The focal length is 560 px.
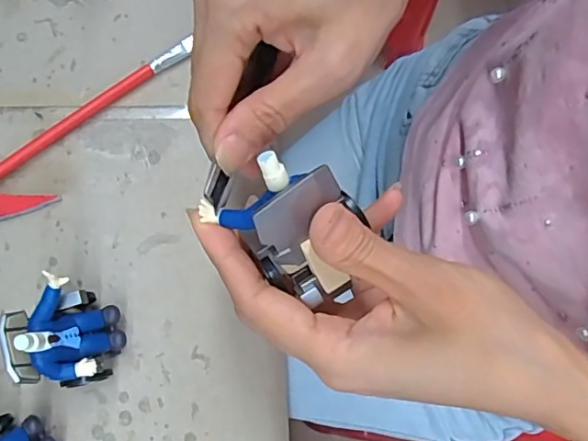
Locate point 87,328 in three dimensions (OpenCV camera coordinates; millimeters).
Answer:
(-108, 56, 279)

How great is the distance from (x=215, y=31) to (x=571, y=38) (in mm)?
148

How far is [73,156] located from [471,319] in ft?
0.798

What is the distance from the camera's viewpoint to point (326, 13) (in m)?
0.214

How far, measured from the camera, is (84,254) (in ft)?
1.026

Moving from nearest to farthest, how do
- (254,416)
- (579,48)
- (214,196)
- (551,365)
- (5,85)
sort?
(551,365) → (214,196) → (579,48) → (254,416) → (5,85)

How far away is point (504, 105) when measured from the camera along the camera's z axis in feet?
1.020

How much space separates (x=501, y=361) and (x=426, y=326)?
0.026m

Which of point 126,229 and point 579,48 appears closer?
point 579,48

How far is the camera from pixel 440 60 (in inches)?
17.26

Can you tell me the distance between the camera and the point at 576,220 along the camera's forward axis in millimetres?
278

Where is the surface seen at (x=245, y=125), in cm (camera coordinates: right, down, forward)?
(-1.9, -3.7, 22.3)

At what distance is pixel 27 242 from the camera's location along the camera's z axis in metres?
0.311

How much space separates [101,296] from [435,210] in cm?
21.4

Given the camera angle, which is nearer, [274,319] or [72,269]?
[274,319]

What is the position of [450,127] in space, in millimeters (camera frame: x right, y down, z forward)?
(96, -57, 366)

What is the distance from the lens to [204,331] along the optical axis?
0.308 metres

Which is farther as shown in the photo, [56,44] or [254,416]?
[56,44]

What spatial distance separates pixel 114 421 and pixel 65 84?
202 mm

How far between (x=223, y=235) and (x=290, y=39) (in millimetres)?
80

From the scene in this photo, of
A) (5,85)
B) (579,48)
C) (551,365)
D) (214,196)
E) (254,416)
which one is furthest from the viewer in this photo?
(5,85)

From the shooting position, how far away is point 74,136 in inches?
12.92

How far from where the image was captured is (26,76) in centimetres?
33.7
